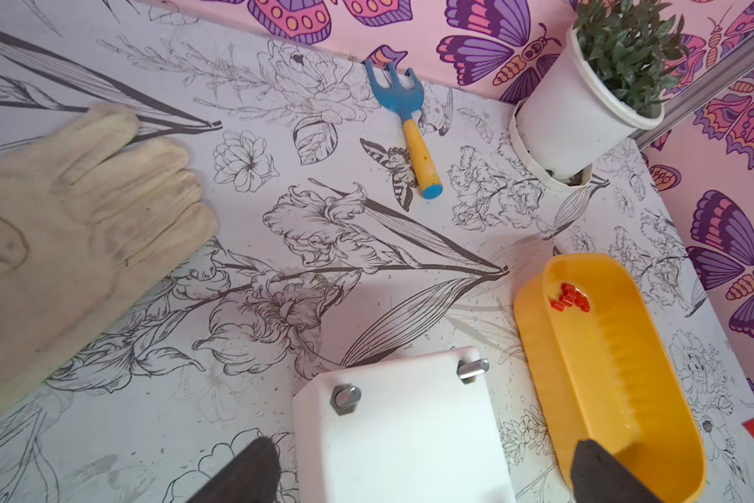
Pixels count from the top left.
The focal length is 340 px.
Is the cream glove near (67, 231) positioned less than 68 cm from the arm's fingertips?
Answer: yes
